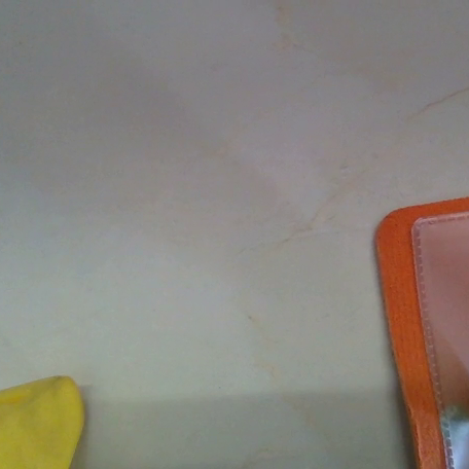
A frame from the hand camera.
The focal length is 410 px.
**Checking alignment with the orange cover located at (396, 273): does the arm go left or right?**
right

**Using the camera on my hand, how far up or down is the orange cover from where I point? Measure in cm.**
2.5 up

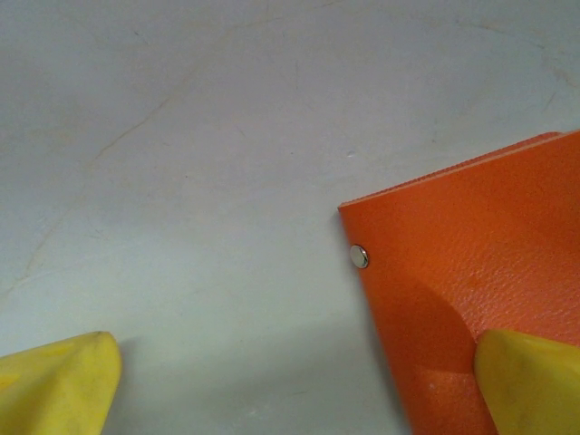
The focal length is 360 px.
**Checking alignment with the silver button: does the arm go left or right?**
right

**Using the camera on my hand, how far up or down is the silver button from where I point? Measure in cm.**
2.2 up

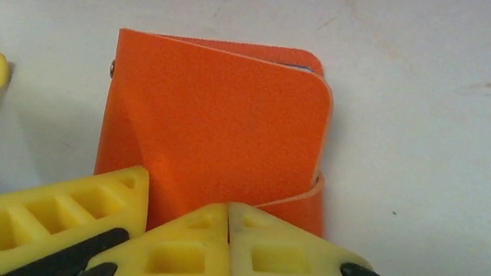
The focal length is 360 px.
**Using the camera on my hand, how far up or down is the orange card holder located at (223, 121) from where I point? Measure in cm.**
1.8 up

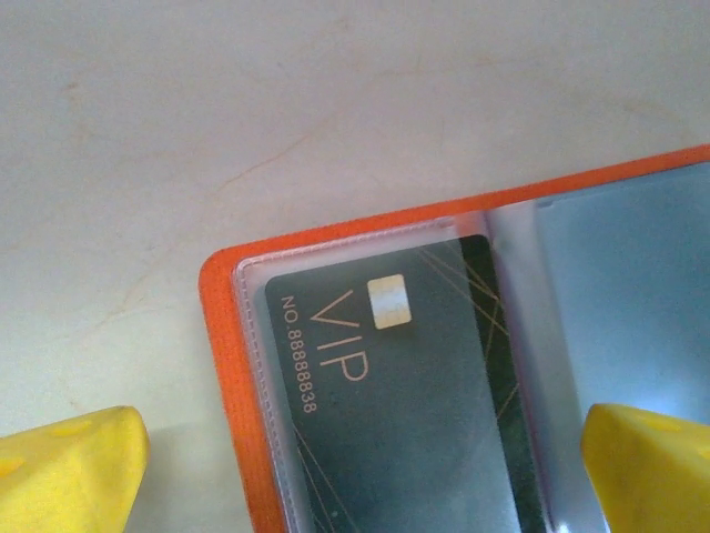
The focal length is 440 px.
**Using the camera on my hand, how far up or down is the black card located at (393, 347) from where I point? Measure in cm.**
1.3 up

